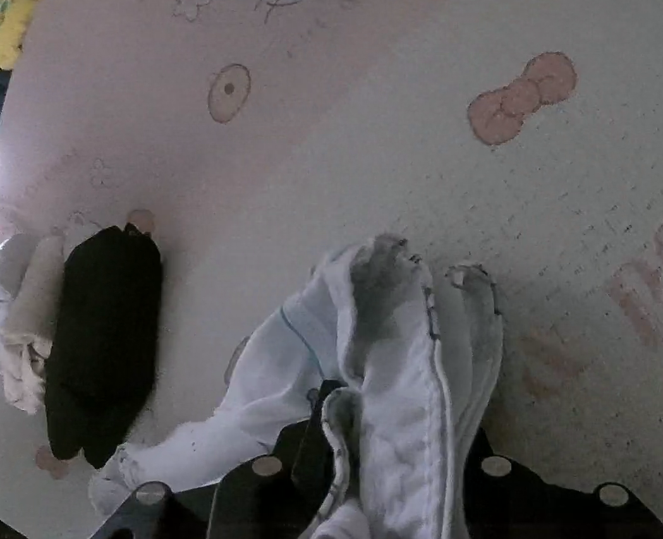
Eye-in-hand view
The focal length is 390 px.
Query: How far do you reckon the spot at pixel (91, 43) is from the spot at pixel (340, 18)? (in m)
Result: 0.371
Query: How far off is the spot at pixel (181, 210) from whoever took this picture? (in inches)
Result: 17.9
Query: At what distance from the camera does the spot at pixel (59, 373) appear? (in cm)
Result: 34.2
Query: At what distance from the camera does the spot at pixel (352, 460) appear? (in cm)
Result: 9.0
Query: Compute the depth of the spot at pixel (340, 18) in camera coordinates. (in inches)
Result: 12.6
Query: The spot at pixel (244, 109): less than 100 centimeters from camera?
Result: Yes
